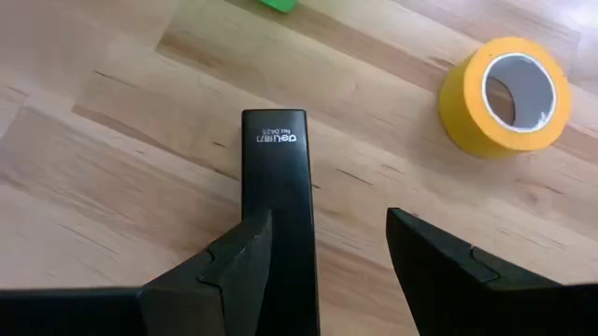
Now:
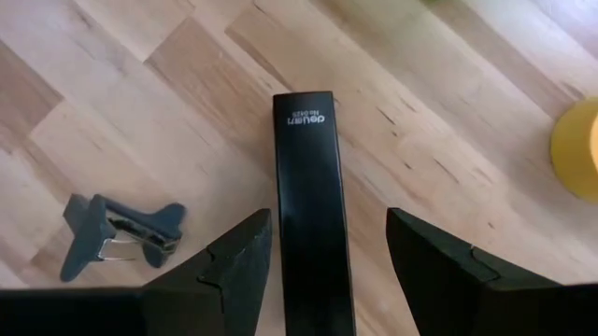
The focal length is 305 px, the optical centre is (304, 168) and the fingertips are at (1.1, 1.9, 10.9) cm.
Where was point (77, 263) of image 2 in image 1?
out of view
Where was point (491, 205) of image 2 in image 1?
[410, 195]
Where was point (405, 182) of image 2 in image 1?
[319, 203]
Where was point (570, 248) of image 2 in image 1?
[493, 209]
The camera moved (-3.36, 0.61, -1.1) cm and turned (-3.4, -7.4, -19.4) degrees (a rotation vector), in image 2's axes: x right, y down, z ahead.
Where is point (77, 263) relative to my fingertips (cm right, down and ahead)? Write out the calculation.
Match in image 1: out of view, so can't triangulate
Depth by eye ≈ 12.4 cm
Right of the camera ≈ -9.4 cm
Down from the camera ≈ 3.9 cm
Offset = (right, down, depth) − fingertips = (-9.4, 3.9, 12.4) − (1.1, 1.9, 10.9) = (-10.5, 2.0, 1.5) cm
Would the fingertips close on that exact spot? no
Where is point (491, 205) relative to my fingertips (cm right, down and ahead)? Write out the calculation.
Match in image 1: (410, 195)
Lens distortion: small
Without the rotation = (410, 195) rotated by (3.4, 7.4, 19.4) degrees = (442, 220)
Shift in x = 442 − 491 = -49 px
Pixels from centre = 442 − 304 = 138 px
Depth = (focal length × move right − pixels from centre × move ahead) / shift = (305 × (-3.36) − 138 × (-1.1)) / (-49) = (-1024.8 − (-151.8)) / (-49) = -873 / (-49) = 17.8 cm
Right of the camera ≈ 11.1 cm
Down from the camera ≈ 2.2 cm
Offset = (right, down, depth) − fingertips = (11.1, 2.2, 17.8) − (1.1, 1.9, 10.9) = (10.0, 0.3, 6.9) cm
Would the fingertips close on that exact spot? no
